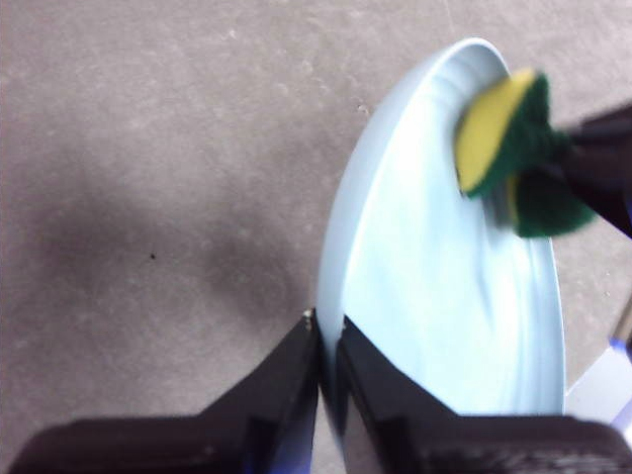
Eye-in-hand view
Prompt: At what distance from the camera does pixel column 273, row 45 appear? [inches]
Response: The depth is 17 inches.

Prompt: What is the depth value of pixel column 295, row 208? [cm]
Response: It's about 37 centimeters away.

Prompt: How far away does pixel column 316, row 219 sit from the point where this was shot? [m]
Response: Maybe 0.37 meters.

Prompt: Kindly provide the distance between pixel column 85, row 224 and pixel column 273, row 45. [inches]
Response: Approximately 10 inches.

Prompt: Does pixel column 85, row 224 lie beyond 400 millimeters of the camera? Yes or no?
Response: No.

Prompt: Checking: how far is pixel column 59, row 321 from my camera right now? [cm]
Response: Close to 28 centimeters.

